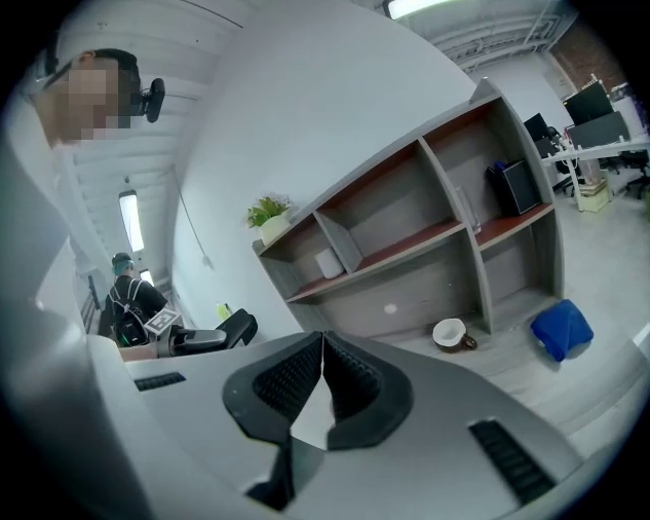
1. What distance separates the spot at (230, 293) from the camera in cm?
122.4 centimeters
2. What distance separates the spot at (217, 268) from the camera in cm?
121.5 centimeters
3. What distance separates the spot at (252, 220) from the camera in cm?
53.3 centimeters
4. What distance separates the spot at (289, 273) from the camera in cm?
64.9 centimeters
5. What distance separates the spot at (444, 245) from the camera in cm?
38.8 centimeters
